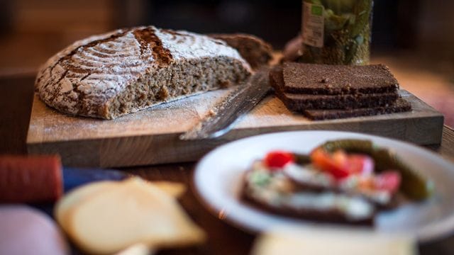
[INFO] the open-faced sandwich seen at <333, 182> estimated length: 12.9 cm
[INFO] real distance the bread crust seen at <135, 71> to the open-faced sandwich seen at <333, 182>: 31.3 cm
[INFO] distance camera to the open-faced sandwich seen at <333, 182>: 62.5 cm
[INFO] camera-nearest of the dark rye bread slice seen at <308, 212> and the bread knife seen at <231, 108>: The dark rye bread slice
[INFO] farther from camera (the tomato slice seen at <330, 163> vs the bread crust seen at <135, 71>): The bread crust
